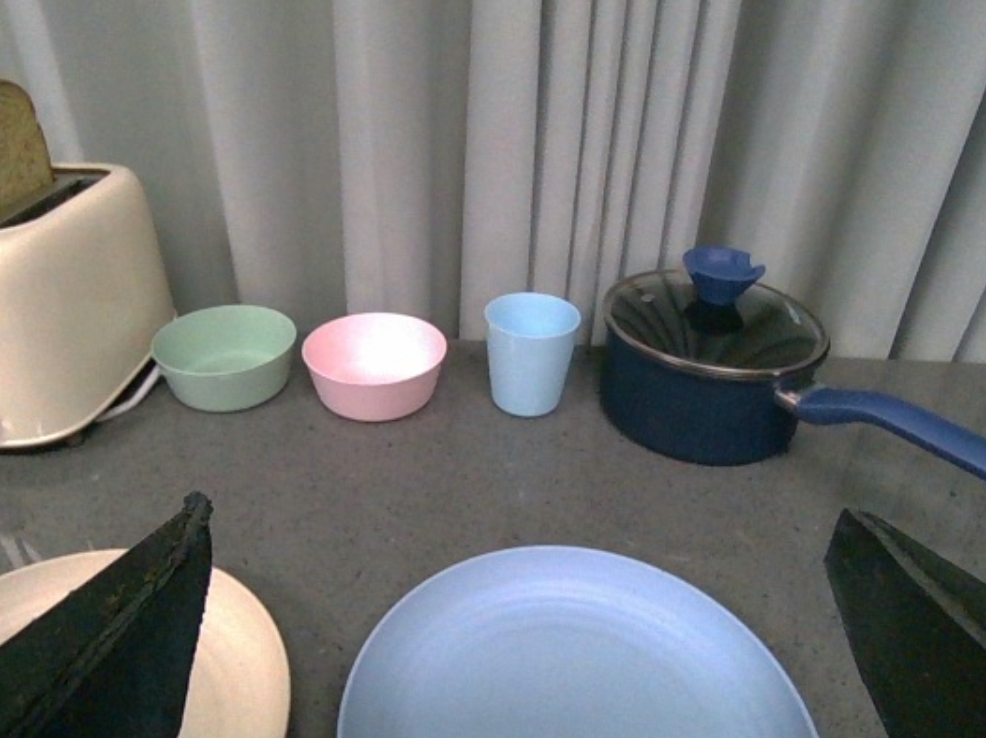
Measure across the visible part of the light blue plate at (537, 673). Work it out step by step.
True span ≈ 21.6 cm
Edges: (351, 675), (786, 675)
Apparent span = 786 - 351 = 435 px
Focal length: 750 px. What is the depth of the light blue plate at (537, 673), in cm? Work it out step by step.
Distance from the camera = focal length × true span / apparent span = 750 × 21.6 / 435 = 37.2 cm
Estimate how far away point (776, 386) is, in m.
0.52
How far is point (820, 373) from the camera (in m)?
0.68
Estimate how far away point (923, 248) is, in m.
0.65
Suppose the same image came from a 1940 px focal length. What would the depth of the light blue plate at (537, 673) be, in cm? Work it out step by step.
Distance from the camera = focal length × true span / apparent span = 1940 × 21.6 / 435 = 96.3 cm
